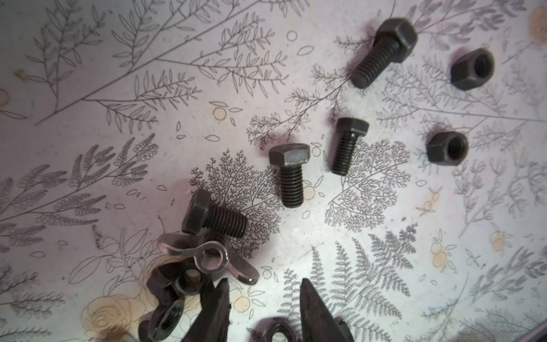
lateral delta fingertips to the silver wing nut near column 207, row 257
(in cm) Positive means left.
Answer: 3.1
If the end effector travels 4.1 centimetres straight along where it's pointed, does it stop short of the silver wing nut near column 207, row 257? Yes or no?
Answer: No.
